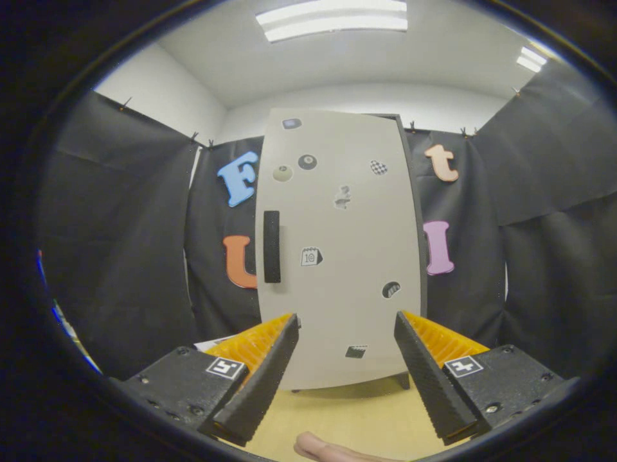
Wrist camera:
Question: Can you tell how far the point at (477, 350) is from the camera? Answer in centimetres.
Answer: 6.0 cm

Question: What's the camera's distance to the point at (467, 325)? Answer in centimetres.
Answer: 70.5 cm

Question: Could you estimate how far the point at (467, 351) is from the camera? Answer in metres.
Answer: 0.062 m

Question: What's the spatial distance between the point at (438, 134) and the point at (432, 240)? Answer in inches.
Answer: 29.9 in

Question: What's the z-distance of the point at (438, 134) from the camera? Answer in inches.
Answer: 36.6 in

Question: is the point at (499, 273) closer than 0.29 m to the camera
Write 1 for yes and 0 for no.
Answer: 0

